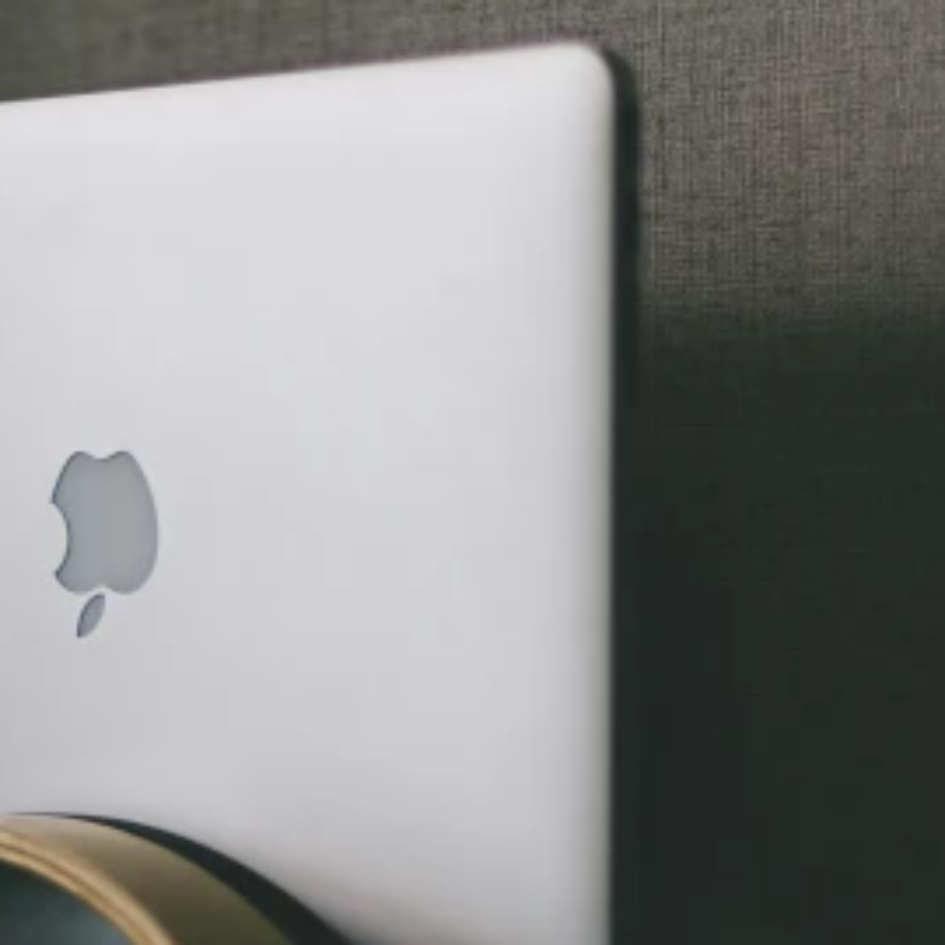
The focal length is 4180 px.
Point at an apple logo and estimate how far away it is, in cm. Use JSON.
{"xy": [106, 530], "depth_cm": 109.8}
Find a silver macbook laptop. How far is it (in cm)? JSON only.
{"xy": [194, 495], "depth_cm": 107.3}
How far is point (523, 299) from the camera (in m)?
1.015
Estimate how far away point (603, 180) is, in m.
1.009
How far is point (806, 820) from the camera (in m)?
1.195
